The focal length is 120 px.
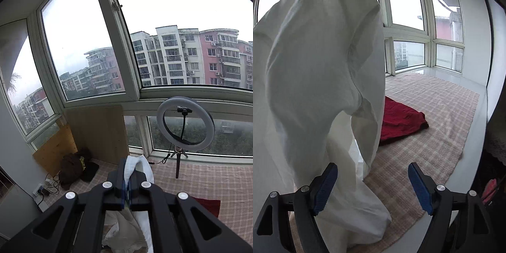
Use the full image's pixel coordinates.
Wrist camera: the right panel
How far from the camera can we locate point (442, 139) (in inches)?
15.18

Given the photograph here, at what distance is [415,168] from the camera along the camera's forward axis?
98 millimetres

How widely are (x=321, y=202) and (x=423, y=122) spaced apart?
41.8 centimetres

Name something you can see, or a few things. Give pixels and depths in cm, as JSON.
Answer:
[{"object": "hanging white cotton garment", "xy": [307, 97], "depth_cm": 7.4}, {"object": "pink-and-beige checked woven rug", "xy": [433, 120], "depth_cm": 46.9}, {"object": "crumpled red cloth", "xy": [400, 120], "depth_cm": 45.5}]

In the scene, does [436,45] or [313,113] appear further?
[436,45]

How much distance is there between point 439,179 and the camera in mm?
275

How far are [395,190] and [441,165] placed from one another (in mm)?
155

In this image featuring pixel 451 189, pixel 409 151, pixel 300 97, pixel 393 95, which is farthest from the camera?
pixel 393 95

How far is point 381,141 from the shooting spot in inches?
15.55

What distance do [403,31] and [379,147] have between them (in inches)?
38.64

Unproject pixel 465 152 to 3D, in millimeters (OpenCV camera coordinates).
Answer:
(302, 87, 332)

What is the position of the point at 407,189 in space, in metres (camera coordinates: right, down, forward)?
(0.074, 0.157, 0.266)

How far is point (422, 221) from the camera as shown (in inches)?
7.70

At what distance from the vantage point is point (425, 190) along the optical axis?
0.236ft

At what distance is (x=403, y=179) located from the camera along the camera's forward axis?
289 mm

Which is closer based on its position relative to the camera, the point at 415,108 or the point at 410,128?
the point at 410,128

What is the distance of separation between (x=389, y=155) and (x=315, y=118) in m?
0.296

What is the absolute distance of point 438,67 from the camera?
4.297 feet
